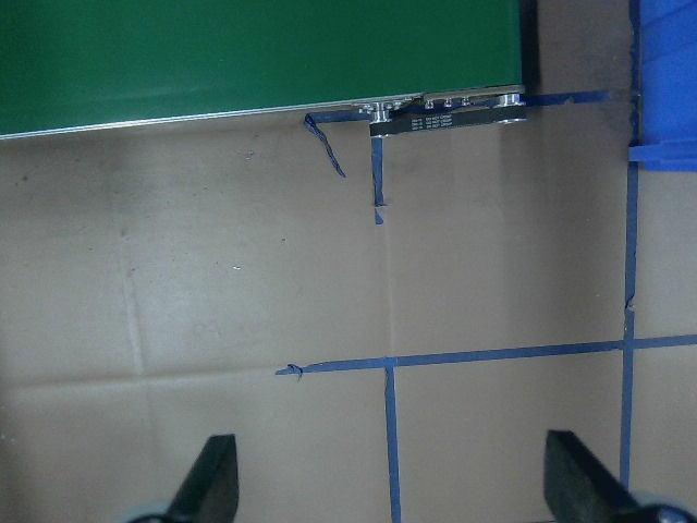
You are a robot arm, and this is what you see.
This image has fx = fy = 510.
- Checking: how far is point 603,305 from my camera right now, in centimetres? Leave out the unit.
= 49.5
- Quick one: point 223,64 nearer the lens than point 578,252?
= yes
- Camera-to-point 679,268 range, in centimetres? Leave out the unit.
= 48.9
